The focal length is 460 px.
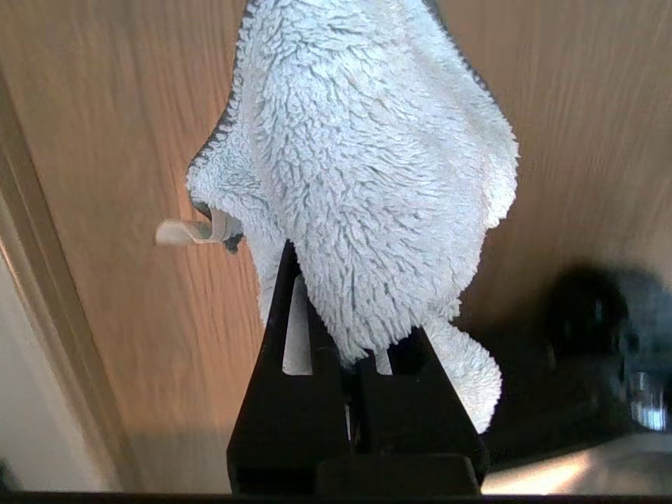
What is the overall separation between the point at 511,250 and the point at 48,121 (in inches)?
19.01

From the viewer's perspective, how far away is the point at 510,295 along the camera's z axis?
54.3 centimetres

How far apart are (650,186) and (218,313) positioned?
48.1cm

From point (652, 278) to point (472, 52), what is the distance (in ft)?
0.927

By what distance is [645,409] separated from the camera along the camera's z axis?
0.346 meters

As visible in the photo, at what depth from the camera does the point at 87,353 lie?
1.797 feet

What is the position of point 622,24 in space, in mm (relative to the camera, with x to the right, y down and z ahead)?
(241, -193, 409)

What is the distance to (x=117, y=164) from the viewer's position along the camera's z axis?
0.424 m

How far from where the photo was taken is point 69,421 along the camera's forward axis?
0.540 m

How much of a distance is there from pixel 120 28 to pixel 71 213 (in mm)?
195

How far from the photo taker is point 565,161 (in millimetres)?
465

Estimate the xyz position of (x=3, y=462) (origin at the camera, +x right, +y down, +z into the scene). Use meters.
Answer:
(-0.334, 0.212, 0.423)

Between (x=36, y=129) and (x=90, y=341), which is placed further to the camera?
(x=90, y=341)

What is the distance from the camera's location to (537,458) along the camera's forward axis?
322 millimetres

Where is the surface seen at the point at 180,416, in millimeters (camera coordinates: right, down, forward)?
(-226, 240, 639)

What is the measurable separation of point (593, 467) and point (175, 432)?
1.788 feet

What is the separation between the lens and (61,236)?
464 millimetres

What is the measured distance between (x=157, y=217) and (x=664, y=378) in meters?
0.463

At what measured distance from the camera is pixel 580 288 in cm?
49.5
